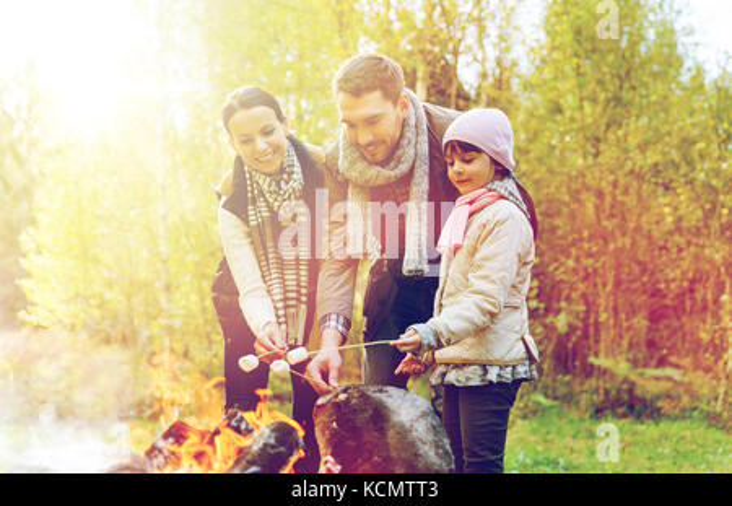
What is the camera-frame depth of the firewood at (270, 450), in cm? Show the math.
Edges: (287, 421), (247, 473)
Actual size across the view ≈ 23.3 cm
Size in the image = sqrt((287 - 247)^2 + (473 - 421)^2) = 66 px
Focal length ≈ 670 px
Distance from the camera = focal length * actual size / size in the image = 670 * 23.3 / 66 = 236.5 cm
